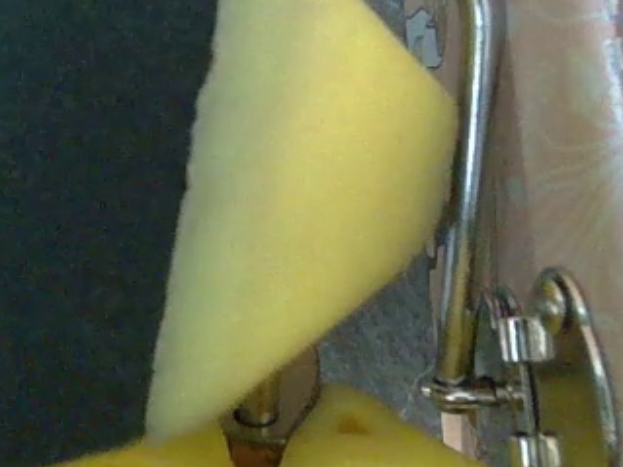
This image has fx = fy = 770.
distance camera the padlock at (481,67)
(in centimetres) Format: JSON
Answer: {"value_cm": 7.8}
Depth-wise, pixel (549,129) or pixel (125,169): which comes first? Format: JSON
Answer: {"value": "pixel (125,169)"}
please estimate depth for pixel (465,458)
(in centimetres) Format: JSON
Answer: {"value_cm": 7.6}
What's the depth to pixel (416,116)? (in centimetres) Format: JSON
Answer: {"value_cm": 6.5}
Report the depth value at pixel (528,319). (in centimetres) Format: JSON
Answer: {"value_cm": 7.6}
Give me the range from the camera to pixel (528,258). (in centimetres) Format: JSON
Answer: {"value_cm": 7.7}
